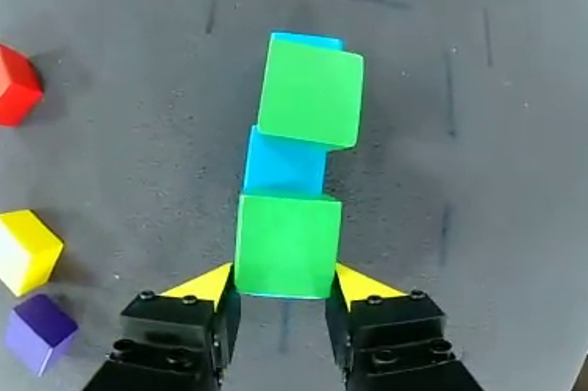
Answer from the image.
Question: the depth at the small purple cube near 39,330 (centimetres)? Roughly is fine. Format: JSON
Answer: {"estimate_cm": 11}

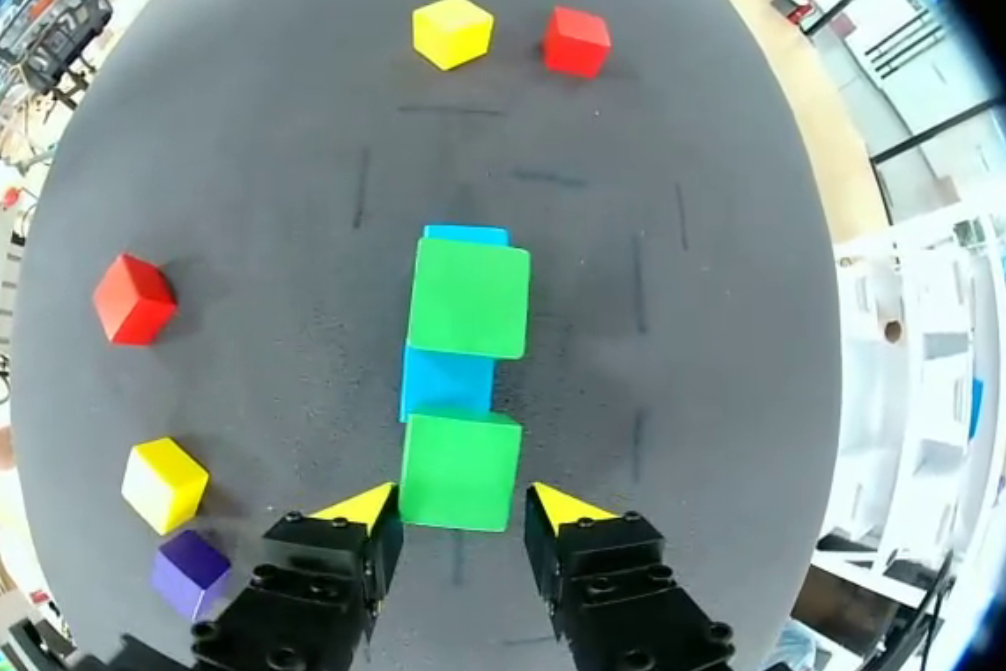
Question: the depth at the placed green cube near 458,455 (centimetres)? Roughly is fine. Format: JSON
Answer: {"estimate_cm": 9}

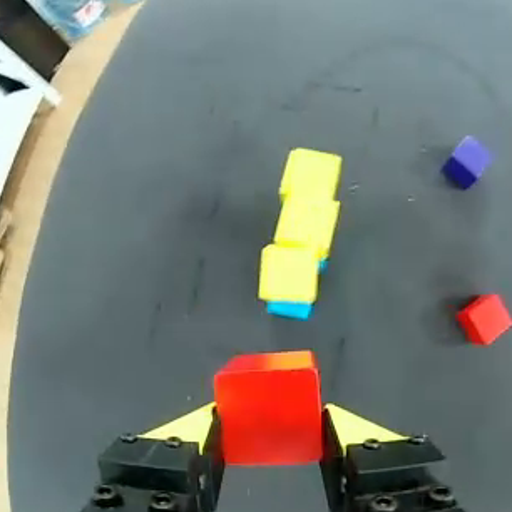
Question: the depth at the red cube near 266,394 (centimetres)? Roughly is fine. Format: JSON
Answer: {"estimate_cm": 10}

